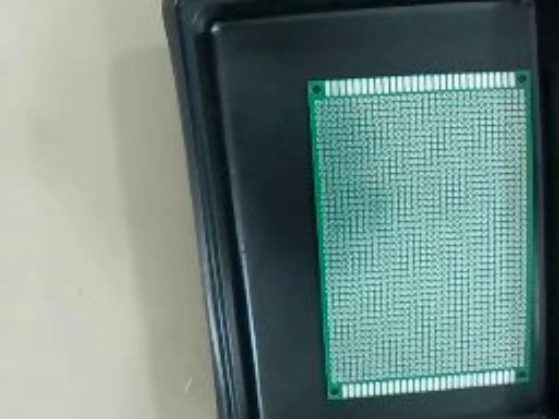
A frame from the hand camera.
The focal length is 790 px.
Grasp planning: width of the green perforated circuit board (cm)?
7.9
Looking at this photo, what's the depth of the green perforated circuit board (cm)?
27.4
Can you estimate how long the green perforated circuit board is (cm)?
11.9
